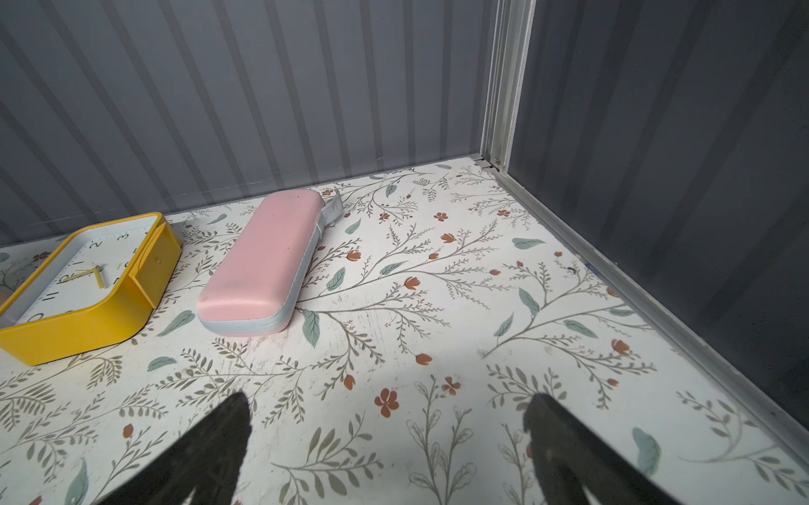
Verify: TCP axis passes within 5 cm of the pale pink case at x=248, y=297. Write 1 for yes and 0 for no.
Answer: 0
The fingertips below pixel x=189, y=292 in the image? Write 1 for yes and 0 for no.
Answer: 1
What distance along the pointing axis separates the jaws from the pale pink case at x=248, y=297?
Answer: 0.121 m
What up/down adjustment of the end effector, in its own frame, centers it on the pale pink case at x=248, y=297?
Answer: down 0.045 m
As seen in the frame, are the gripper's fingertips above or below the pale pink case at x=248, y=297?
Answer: below
